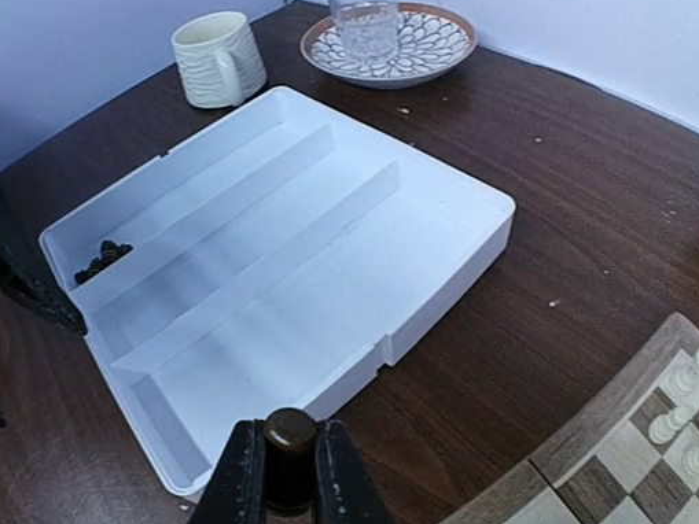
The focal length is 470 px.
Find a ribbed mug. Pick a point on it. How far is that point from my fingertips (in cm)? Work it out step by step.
Where the fingertips would meet: at (289, 444), depth ≈ 9.2 cm
Ribbed mug: at (213, 62), depth ≈ 48.9 cm
Ahead = object depth − fingertip depth = 48.9 − 9.2 = 39.7 cm
Right of the fingertips ≈ -7.6 cm
Down from the fingertips ≈ -19.9 cm
Straight-line distance = √(ahead² + right² + down²) = √(39.7² + (-7.6)² + (-19.9)²) = 45.1 cm
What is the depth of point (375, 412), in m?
0.252
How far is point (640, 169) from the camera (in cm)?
33.4
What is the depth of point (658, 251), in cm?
27.2
